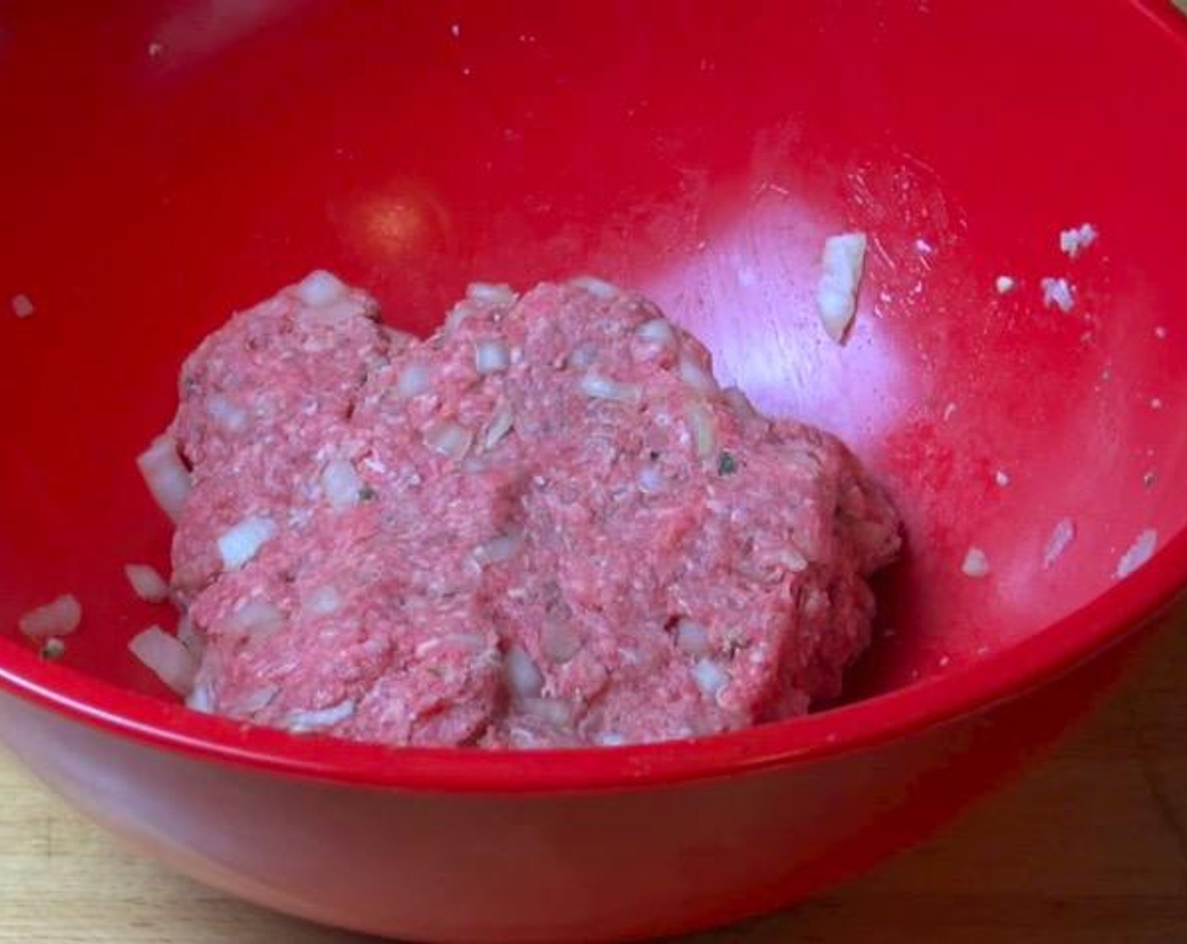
Input: What's the distance to the spot at [56, 73] from the camera position (mm)? Digits only.
Output: 582
Input: What is the distance between the camera and the diced onion piece near [840, 281] (mm)? Digits only.
Output: 613
Input: From the camera, how far is the raw ground beef (mm)? Digits only.
Output: 556
Input: Along the viewing direction, how far away is the spot at [282, 321] (mm)? Digits only.
Output: 600
Input: Guess how far the spot at [333, 168] is from the lens. Use mm. Digits only.
Output: 626
Input: Quick one: depth of the spot at [1019, 54] (mm)? Digits only.
Output: 571
Input: The diced onion piece near [840, 281] is how far from the raw ground beef near [509, 528] (mm)? Digits only.
Output: 108
